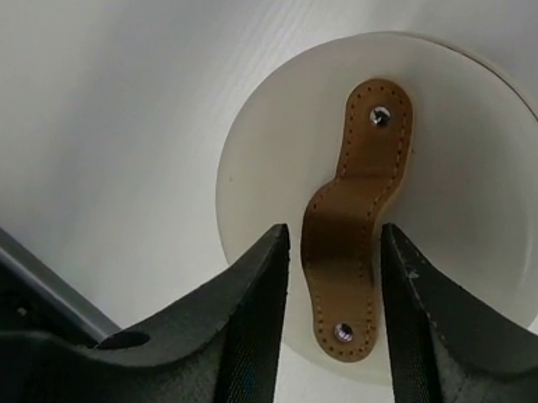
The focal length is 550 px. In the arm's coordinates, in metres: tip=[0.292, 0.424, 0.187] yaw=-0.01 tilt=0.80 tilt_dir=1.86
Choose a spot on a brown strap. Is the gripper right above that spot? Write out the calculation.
Brown strap: pixel (348, 204)
Where the gripper would land: (332, 234)
Error right in the picture ≈ 0.007 m
Error up in the picture ≈ 0.010 m
Picture right, in the arm's axes = (cos(yaw), sin(yaw)) = (cos(-0.01), sin(-0.01)) = (1.000, -0.010)
Picture up, in the arm's axes = (-sin(yaw), cos(yaw)) = (0.010, 1.000)
Move = error right × picture right + error up × picture up = 0.007 × (1.000, -0.010) + 0.010 × (0.010, 1.000) = (0.007, 0.010) m
Goal = tip + move = (0.292, 0.424) + (0.007, 0.010) = (0.299, 0.434) m
Distance to move = √(0.007² + 0.010²) = 0.012 m
Lined up (within 0.02 m)? 0.012 < 0.02, so yes
